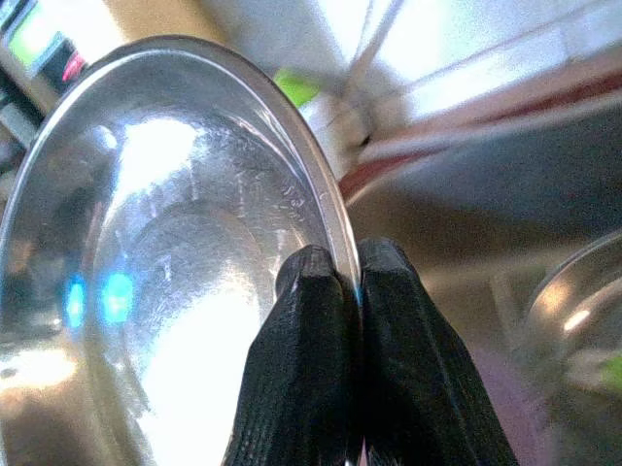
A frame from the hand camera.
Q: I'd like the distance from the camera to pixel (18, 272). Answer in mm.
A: ~174mm
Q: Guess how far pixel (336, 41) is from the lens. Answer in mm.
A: ~412mm
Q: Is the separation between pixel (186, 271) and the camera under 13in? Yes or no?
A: yes
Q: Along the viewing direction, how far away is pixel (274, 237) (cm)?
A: ~12.4cm
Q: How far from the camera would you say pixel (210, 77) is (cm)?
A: ~11.4cm
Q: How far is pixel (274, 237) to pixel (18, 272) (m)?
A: ~0.130m
